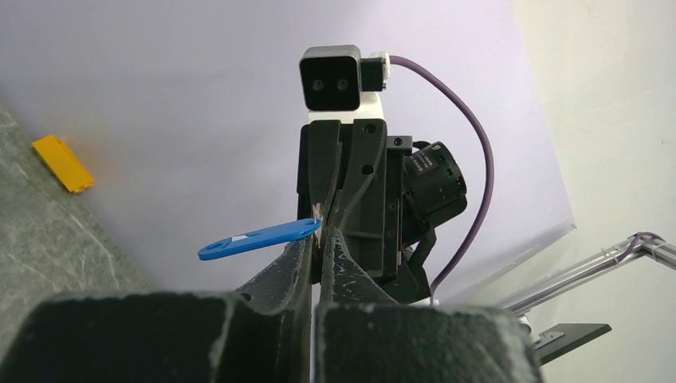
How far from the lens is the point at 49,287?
49.5 cm

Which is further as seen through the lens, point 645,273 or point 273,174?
point 645,273

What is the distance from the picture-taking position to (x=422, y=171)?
0.30m

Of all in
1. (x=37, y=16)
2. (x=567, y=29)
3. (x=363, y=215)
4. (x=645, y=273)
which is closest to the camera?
(x=363, y=215)

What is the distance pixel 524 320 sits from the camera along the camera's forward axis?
739mm

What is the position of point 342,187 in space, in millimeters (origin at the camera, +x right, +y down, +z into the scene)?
(3, -3, 195)

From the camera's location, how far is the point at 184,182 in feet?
2.19

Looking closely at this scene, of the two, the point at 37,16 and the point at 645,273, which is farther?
the point at 645,273

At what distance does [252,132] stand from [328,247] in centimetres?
57.1

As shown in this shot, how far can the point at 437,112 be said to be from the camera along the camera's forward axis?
27.42 inches

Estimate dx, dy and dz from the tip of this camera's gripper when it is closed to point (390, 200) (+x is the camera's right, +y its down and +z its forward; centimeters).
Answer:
(4.2, -1.3, 8.2)

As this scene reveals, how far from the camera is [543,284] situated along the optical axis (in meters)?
0.74

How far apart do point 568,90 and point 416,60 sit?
0.37m

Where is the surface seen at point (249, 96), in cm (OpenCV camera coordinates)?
(-16.0, -17.7, 63.0)

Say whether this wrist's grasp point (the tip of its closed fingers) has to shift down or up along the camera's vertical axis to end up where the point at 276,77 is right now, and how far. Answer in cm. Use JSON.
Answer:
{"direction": "up", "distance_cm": 22.8}

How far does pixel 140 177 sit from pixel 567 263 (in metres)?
1.02

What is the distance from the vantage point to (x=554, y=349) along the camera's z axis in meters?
0.60

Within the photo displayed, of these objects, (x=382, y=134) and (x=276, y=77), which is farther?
(x=276, y=77)

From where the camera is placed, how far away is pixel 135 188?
2.190 feet

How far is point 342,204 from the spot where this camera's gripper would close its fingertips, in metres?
0.04

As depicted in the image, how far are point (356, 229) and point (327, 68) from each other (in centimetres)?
11.6

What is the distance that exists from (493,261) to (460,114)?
363 millimetres

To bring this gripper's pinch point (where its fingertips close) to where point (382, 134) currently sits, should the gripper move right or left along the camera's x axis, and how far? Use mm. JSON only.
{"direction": "right", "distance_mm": 35}

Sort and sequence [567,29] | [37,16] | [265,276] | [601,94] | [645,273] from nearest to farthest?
[265,276] < [37,16] < [567,29] < [601,94] < [645,273]

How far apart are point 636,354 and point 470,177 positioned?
0.86 meters

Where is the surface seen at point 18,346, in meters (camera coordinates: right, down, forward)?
(-0.029, 0.014, 0.031)

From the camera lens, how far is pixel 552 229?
83.0 cm
